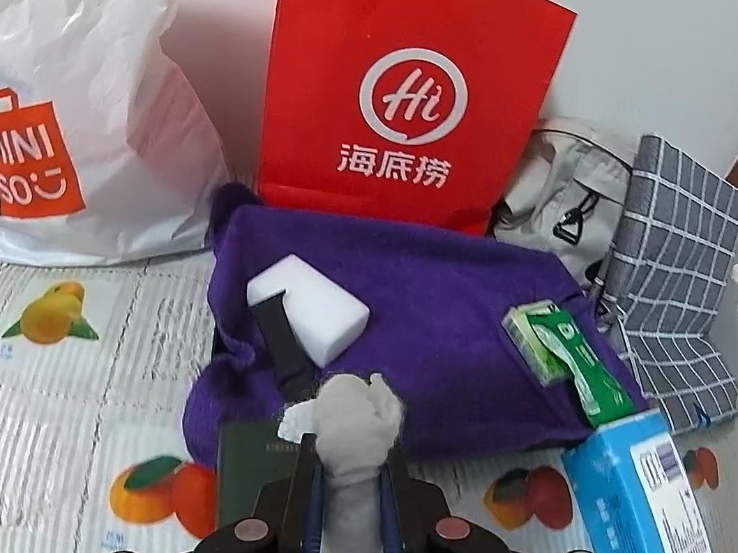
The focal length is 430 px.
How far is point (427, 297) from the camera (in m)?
0.379
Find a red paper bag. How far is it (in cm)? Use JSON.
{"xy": [397, 84], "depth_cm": 28.4}
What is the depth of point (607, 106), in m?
0.402
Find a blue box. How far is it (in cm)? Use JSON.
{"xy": [642, 510], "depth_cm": 22.7}
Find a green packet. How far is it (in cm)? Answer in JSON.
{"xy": [565, 356], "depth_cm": 32.4}
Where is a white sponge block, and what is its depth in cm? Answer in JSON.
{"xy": [314, 307], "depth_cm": 30.2}
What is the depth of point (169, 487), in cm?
23.8
